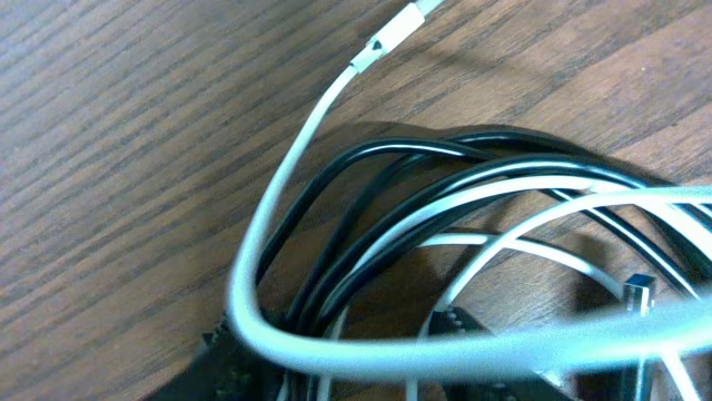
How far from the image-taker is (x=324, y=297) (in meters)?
0.096

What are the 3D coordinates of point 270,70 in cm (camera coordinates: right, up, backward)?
(-2.7, 4.0, -11.1)

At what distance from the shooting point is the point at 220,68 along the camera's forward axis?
4.45 inches

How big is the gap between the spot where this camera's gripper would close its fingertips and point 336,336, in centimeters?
0.7

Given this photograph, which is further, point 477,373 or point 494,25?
point 494,25

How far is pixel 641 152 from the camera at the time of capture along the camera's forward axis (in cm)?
9.8

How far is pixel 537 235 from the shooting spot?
99 mm

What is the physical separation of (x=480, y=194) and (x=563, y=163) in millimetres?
23

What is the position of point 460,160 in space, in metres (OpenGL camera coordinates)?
(0.028, 0.011, -0.100)

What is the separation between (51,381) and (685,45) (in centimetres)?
21.0

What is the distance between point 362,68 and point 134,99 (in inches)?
2.91

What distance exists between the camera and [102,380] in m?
0.108

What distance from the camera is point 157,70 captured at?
115 millimetres

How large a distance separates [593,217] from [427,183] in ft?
0.148

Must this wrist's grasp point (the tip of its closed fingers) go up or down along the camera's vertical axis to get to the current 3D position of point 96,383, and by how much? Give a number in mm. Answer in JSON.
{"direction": "down", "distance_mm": 22}

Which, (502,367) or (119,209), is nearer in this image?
(502,367)

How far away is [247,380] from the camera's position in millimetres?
75

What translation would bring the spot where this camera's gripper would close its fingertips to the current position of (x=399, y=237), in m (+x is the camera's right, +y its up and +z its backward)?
(0.012, 0.024, -0.001)

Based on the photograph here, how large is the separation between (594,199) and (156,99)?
131mm

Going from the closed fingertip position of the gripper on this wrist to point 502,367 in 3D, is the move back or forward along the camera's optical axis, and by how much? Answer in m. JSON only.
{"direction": "back", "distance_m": 0.029}

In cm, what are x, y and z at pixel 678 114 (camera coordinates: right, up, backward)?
(8.7, 2.4, -9.8)

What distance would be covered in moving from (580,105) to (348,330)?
0.298 ft

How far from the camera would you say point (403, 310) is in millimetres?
101

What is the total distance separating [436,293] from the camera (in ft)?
0.329
